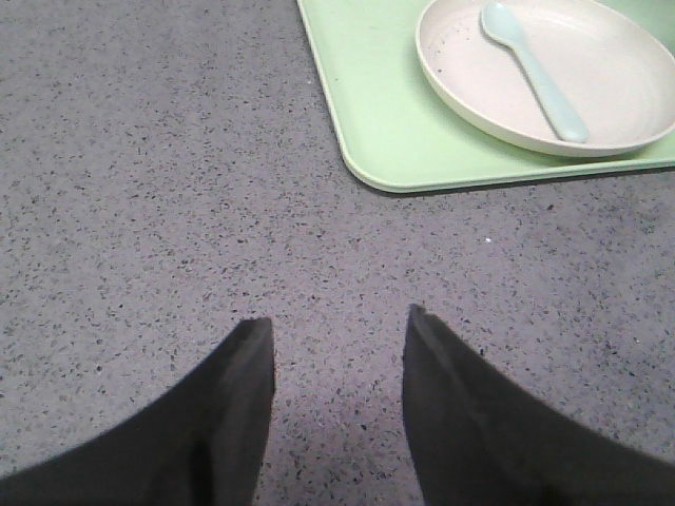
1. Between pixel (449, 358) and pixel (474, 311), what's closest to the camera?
pixel (449, 358)
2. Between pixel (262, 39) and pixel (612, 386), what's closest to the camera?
pixel (612, 386)
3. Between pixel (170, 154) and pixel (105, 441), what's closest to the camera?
pixel (105, 441)
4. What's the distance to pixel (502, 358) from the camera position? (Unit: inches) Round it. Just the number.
10
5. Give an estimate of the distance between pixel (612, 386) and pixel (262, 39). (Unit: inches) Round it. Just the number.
13
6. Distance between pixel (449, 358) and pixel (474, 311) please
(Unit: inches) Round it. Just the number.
8
